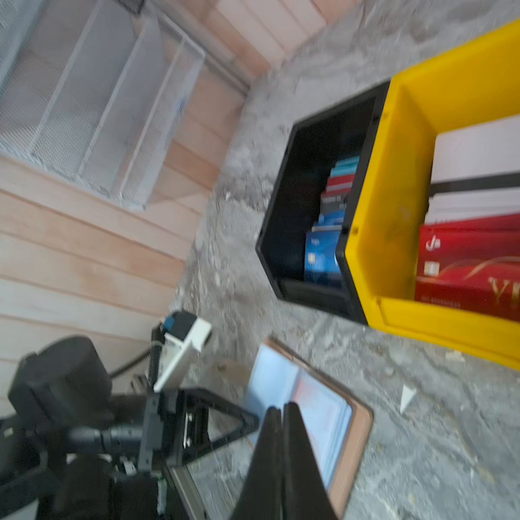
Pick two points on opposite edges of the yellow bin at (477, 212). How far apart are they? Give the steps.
Physical size ≈ 18.4 cm
Edge pixels: (465, 352), (494, 32)
Size in pixels = √((494 - 465)² + (352 - 32)²) = 321 px
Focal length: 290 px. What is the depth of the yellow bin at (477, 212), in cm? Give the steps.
Depth = focal length × physical size / size in pixels = 290 × 18.4 / 321 = 16.6 cm
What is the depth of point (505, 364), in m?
0.157
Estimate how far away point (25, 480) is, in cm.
26.2
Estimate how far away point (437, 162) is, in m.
0.240
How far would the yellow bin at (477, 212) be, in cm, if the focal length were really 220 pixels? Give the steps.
Depth = focal length × physical size / size in pixels = 220 × 18.4 / 321 = 12.6 cm
